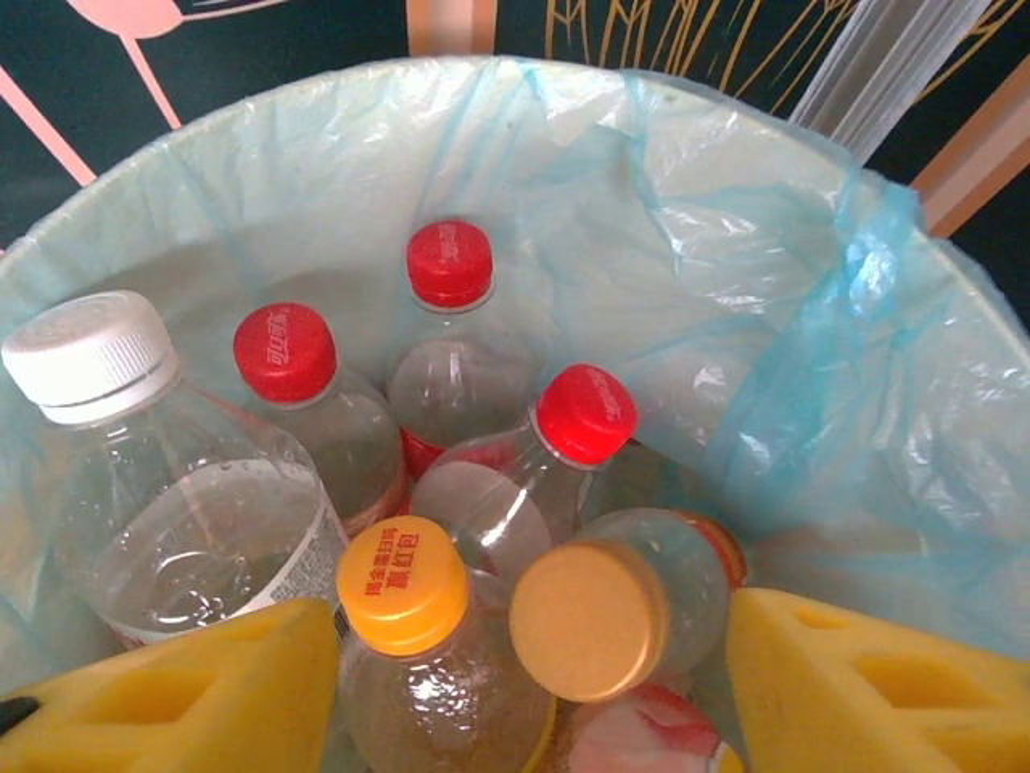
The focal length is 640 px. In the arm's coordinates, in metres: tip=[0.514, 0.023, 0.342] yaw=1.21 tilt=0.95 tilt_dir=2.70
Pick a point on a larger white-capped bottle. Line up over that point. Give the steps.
Larger white-capped bottle: at (89, 355)
Where the gripper would land: (494, 673)
Offset right in the picture ≈ -0.093 m
Offset up in the picture ≈ 0.060 m
Picture right, in the arm's axes = (cos(yaw), sin(yaw)) = (cos(1.21), sin(1.21)) = (0.353, 0.936)
Picture up, in the arm's axes = (-sin(yaw), cos(yaw)) = (-0.936, 0.353)
Move = offset right × picture right + offset up × picture up = -0.093 × (0.353, 0.936) + 0.060 × (-0.936, 0.353) = (-0.089, -0.066) m
Goal = tip + move = (0.514, 0.023) + (-0.089, -0.066) = (0.425, -0.043) m
Length of the move = √((-0.089)² + (-0.066)²) = 0.111 m
Already lined up (within 0.02 m)? 0.111 ≥ 0.02, so no
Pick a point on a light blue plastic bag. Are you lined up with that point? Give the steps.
Light blue plastic bag: at (757, 322)
Where the gripper would land: (494, 673)
Offset right in the picture ≈ 0.088 m
Offset up in the picture ≈ 0.109 m
Picture right, in the arm's axes = (cos(yaw), sin(yaw)) = (cos(1.21), sin(1.21)) = (0.353, 0.936)
Picture up, in the arm's axes = (-sin(yaw), cos(yaw)) = (-0.936, 0.353)
Move = offset right × picture right + offset up × picture up = 0.088 × (0.353, 0.936) + 0.109 × (-0.936, 0.353) = (-0.071, 0.121) m
Goal = tip + move = (0.514, 0.023) + (-0.071, 0.121) = (0.443, 0.144) m
Length of the move = √((-0.071)² + 0.121²) = 0.140 m
Lined up (within 0.02 m)? 0.140 ≥ 0.02, so no
